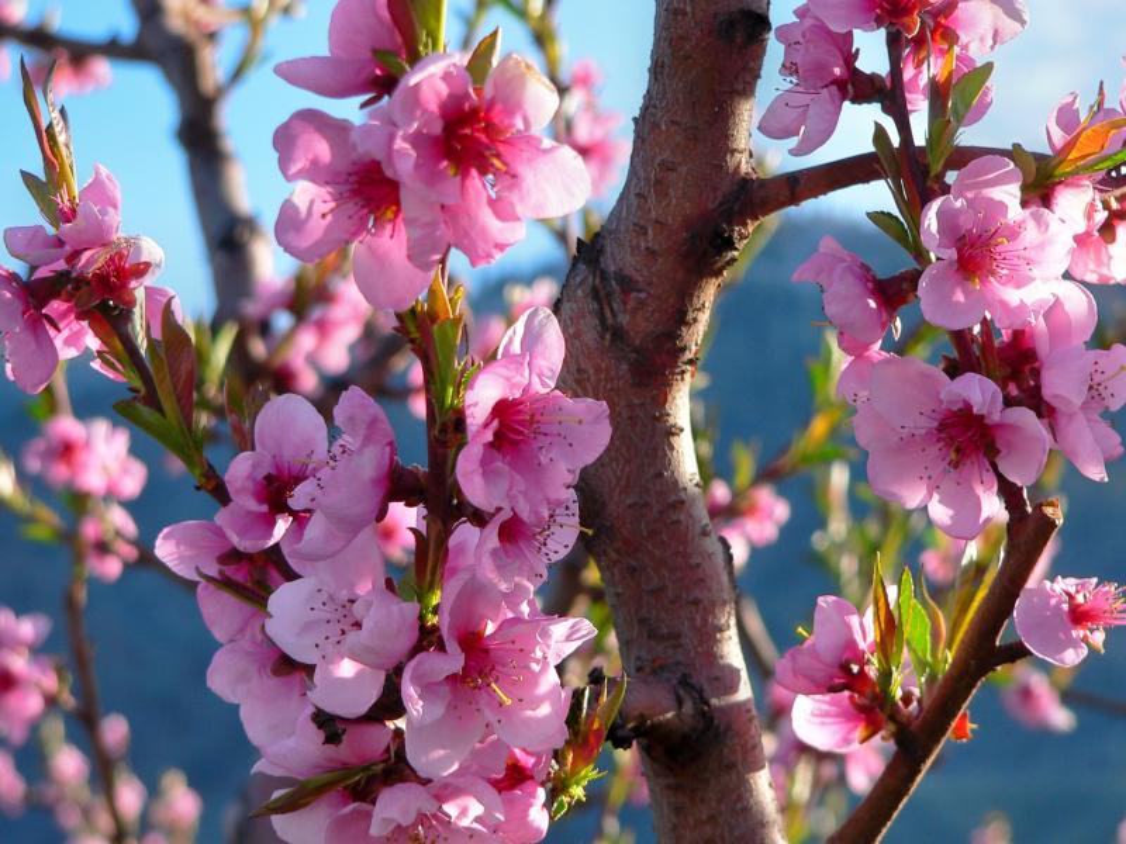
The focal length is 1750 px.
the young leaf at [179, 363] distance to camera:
0.35m.
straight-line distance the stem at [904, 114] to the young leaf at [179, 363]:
0.15m.
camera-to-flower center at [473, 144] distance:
0.30m.
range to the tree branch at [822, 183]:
0.35m.
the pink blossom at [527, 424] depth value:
0.31m.
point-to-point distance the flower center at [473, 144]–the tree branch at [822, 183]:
0.09m.
